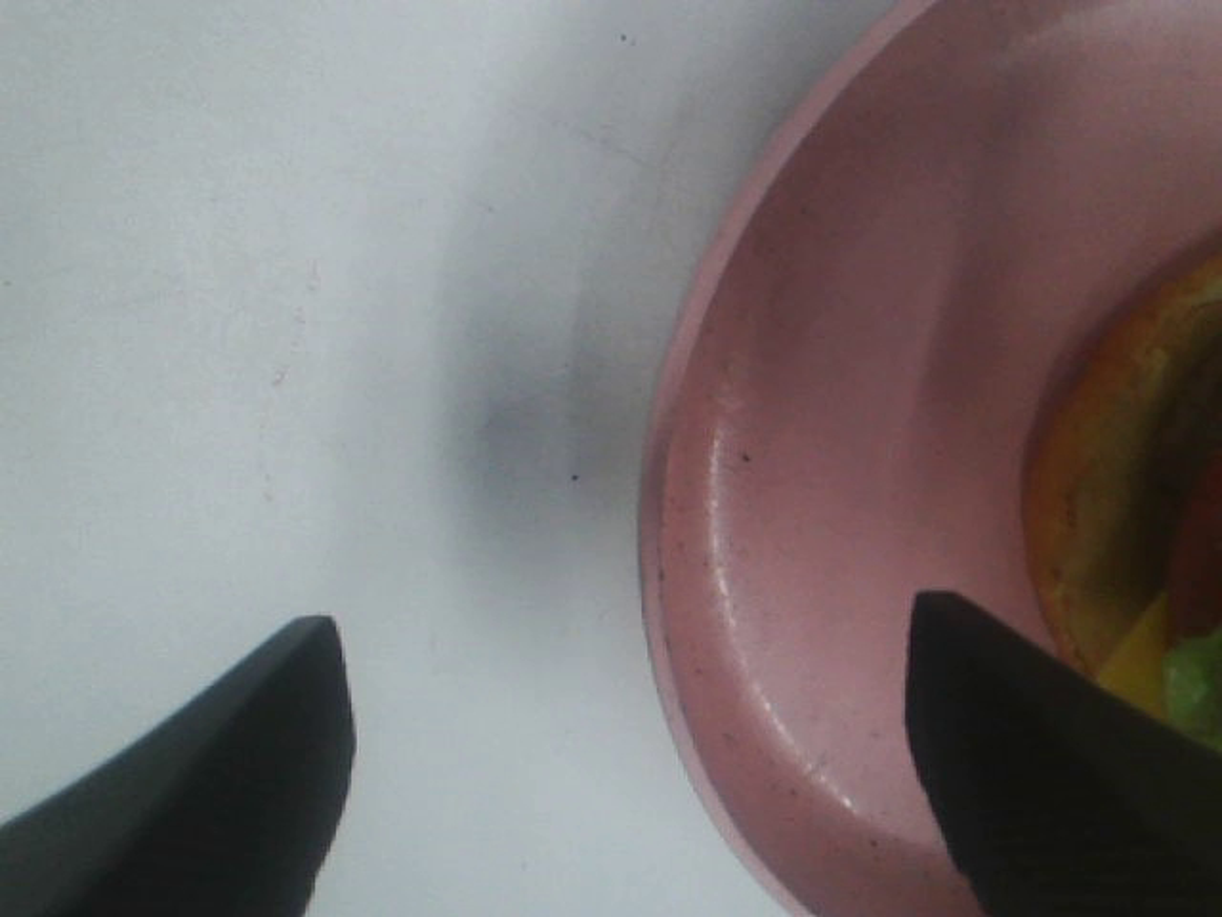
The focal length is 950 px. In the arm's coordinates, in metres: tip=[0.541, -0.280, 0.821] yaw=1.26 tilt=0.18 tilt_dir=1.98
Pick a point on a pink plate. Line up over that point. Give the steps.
Pink plate: pixel (839, 480)
Going straight down, the gripper lands at: (567, 527)
Error right in the picture ≈ 0.047 m
Error up in the picture ≈ 0.010 m
Picture right, in the arm's axes = (cos(yaw), sin(yaw)) = (cos(1.26), sin(1.26)) = (0.306, 0.952)
Picture up, in the arm's axes = (-sin(yaw), cos(yaw)) = (-0.952, 0.306)
Move = error right × picture right + error up × picture up = 0.047 × (0.306, 0.952) + 0.010 × (-0.952, 0.306) = (0.005, 0.048) m
Goal = tip + move = (0.541, -0.280) + (0.005, 0.048) = (0.546, -0.232) m
Distance to move = √(0.005² + 0.048²) = 0.048 m
Already lined up (within 0.02 m)? 0.048 ≥ 0.02, so no
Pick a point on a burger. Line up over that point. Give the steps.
Burger: pixel (1127, 518)
Going straight down, the gripper lands at: (567, 527)
Error right in the picture ≈ 0.091 m
Error up in the picture ≈ 0.006 m
Picture right, in the arm's axes = (cos(yaw), sin(yaw)) = (cos(1.26), sin(1.26)) = (0.306, 0.952)
Picture up, in the arm's axes = (-sin(yaw), cos(yaw)) = (-0.952, 0.306)
Move = error right × picture right + error up × picture up = 0.091 × (0.306, 0.952) + 0.006 × (-0.952, 0.306) = (0.022, 0.088) m
Goal = tip + move = (0.541, -0.280) + (0.022, 0.088) = (0.563, -0.192) m
Distance to move = √(0.022² + 0.088²) = 0.091 m
Already lined up (within 0.02 m)? 0.091 ≥ 0.02, so no
